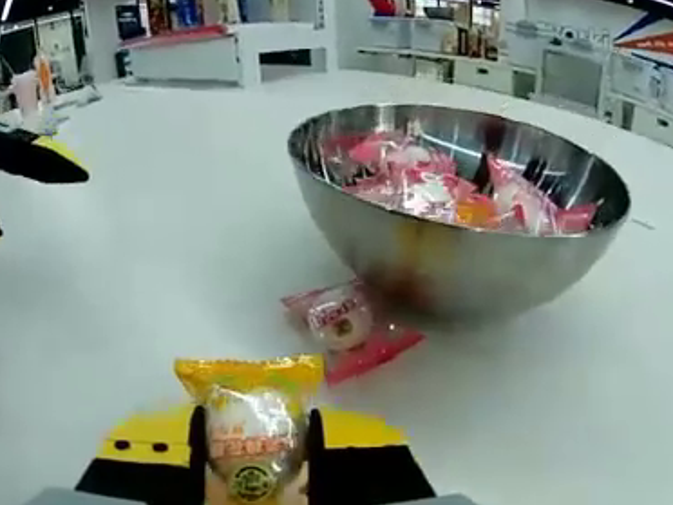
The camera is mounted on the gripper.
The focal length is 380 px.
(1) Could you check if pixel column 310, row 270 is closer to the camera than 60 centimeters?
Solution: Yes
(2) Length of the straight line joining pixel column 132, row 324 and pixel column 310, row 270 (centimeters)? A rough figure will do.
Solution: Approx. 12 centimeters
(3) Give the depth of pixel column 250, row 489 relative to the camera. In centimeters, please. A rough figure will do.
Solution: Approx. 9 centimeters
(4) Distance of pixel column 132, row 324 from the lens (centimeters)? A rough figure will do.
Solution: Approx. 20 centimeters
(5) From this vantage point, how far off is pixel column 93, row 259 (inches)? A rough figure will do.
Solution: Approx. 10 inches
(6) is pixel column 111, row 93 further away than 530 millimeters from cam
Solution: Yes
